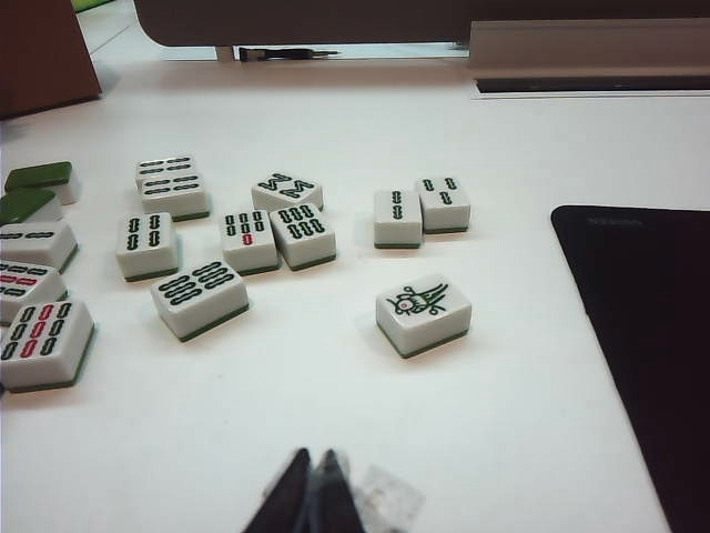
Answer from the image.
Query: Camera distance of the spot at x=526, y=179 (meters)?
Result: ~0.420m
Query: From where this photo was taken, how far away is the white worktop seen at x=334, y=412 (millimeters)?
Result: ~241mm
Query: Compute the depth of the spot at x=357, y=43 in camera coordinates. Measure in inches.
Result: ~26.3in
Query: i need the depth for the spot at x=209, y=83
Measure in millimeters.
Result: ~620mm
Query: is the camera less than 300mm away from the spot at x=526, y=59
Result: No
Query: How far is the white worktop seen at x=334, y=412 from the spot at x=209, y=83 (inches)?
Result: ~20.1in
